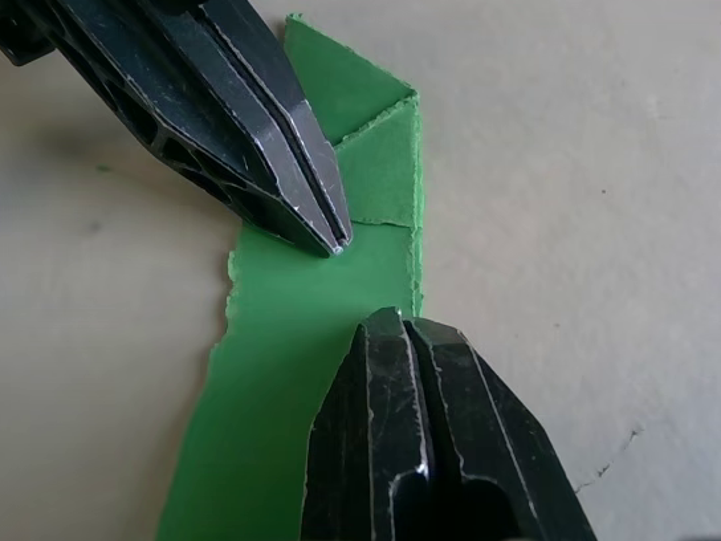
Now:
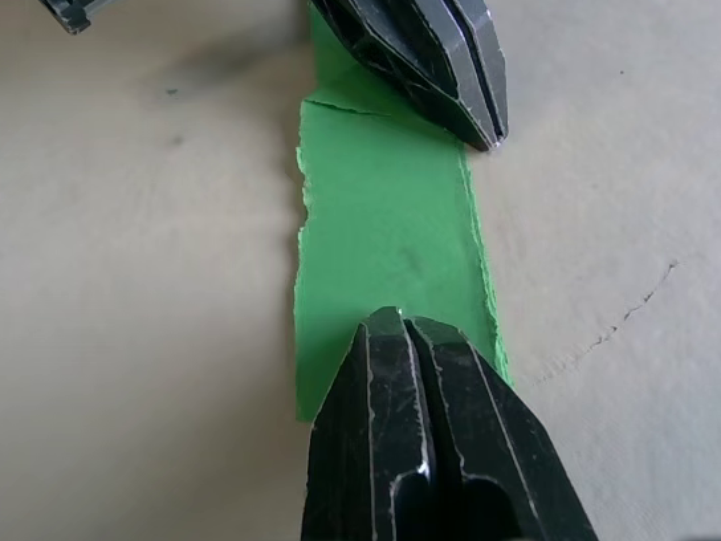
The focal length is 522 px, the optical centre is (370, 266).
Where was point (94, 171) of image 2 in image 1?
out of view
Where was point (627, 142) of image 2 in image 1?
[600, 279]
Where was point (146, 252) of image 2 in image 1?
[30, 360]
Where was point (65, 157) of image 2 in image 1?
out of view
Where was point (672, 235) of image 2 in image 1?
[639, 396]
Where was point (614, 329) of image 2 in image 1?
hidden
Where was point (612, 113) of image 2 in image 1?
[587, 243]
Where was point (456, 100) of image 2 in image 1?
moved
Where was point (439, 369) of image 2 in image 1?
on the gripper
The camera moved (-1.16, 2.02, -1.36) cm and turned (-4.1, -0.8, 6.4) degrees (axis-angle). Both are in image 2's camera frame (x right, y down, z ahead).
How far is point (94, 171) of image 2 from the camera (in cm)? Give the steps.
Match in image 1: out of view, so can't triangulate
Estimated depth ≈ 11.8 cm
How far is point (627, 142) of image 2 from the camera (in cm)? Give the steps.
Match in image 1: (600, 279)
Lens distortion: small
Without the rotation = (600, 279) rotated by (4.1, 0.8, -6.4) degrees = (607, 215)
Shift in y = 215 − 142 = 73 px
Pixels from centre = 215 − 266 = -51 px
Depth = (focal length × move down − pixels from centre × move ahead) ÷ shift = (522 × 2.02 − (-51) × (-1.36)) ÷ 73 = (1054.44 − 69.36) ÷ 73 = 985.08 ÷ 73 = 13.5 cm
